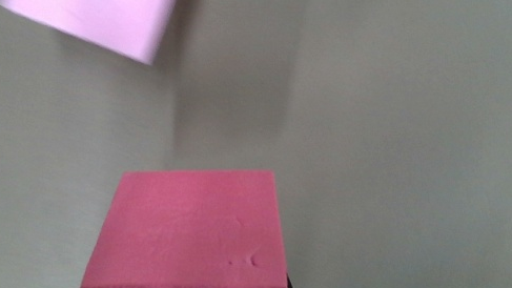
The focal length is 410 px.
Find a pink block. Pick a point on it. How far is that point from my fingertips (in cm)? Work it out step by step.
Where the fingertips would meet: pixel (195, 275), depth ≈ 16.4 cm
Pink block: pixel (185, 281), depth ≈ 10.7 cm
Ahead = object depth - fingertip depth = 10.7 - 16.4 = -5.7 cm
Right of the fingertips ≈ 0.1 cm
Down from the fingertips ≈ -1.9 cm
Distance = √(ahead² + right² + down²) = √((-5.7)² + 0.1² + (-1.9)²) = 6.0 cm
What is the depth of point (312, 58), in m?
0.239
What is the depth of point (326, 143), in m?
0.255
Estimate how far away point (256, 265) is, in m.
0.112
